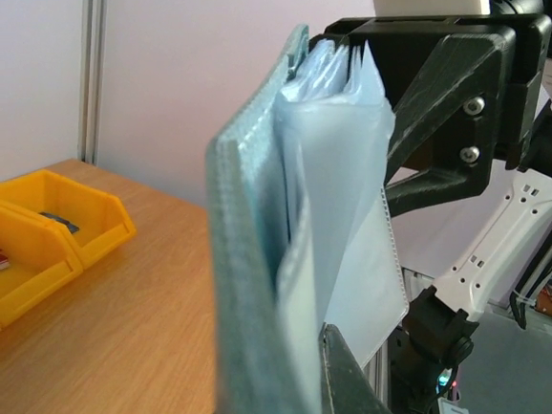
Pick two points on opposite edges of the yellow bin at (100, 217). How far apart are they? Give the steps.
Actual size ≈ 18.4 cm
Edge pixels: (24, 175), (118, 245)
Apparent size = √((118 - 24)² + (245 - 175)²) = 117 px
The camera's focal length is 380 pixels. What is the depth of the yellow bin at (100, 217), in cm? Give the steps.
Depth = focal length · actual size / apparent size = 380 · 18.4 / 117 = 59.8 cm
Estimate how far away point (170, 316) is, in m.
0.52
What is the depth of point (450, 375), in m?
0.53
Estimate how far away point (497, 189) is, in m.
0.73
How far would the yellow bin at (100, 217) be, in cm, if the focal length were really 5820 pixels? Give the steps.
Depth = focal length · actual size / apparent size = 5820 · 18.4 / 117 = 915.3 cm
